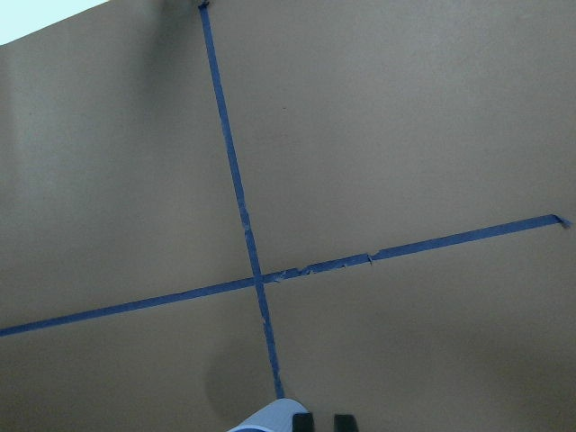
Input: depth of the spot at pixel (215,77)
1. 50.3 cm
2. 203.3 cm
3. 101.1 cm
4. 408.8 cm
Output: 1.
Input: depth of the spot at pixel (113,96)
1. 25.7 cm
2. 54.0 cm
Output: 2.
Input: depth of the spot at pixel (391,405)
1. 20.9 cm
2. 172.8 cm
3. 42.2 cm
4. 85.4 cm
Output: 3.
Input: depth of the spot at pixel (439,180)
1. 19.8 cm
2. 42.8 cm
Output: 2.
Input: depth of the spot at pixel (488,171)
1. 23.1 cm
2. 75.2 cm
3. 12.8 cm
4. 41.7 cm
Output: 4.
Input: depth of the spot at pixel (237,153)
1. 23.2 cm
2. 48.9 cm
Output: 2.
